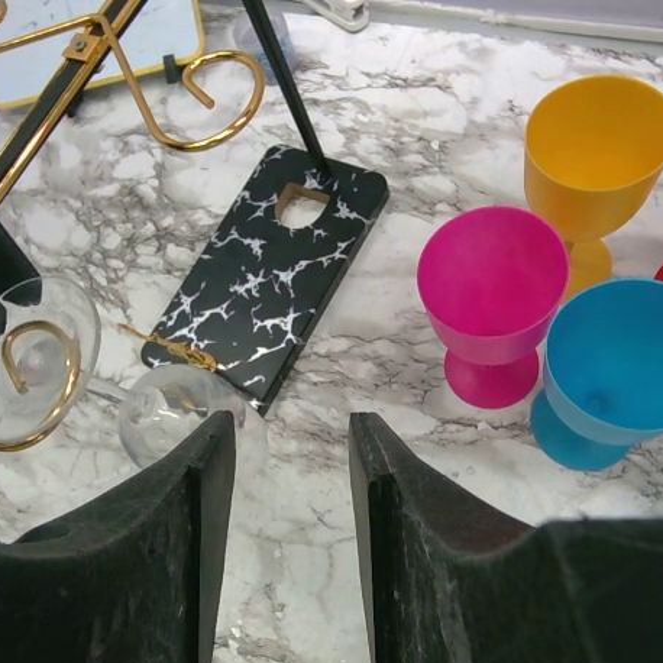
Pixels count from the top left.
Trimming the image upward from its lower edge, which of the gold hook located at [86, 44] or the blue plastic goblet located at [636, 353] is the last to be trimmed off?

The gold hook.

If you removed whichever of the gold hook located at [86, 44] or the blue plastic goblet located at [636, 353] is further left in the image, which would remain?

The blue plastic goblet.

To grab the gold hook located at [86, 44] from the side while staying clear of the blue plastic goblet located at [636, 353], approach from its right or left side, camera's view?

Left.

